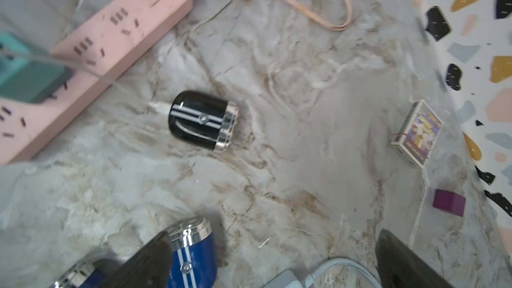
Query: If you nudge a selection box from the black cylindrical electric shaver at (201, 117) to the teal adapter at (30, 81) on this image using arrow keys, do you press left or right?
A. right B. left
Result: B. left
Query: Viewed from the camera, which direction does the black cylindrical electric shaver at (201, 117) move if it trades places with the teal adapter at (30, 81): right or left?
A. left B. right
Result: A. left
